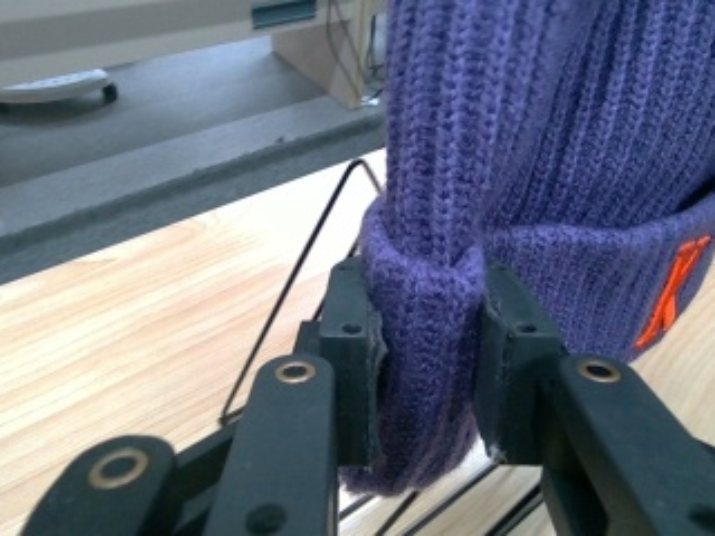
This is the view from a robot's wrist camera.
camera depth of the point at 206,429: 1 ft.
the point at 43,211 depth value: 4 ft.
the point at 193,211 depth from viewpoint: 4 ft.
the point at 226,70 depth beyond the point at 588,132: 6 ft.
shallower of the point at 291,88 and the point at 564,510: The point at 564,510.
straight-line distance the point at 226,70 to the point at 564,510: 7 ft.
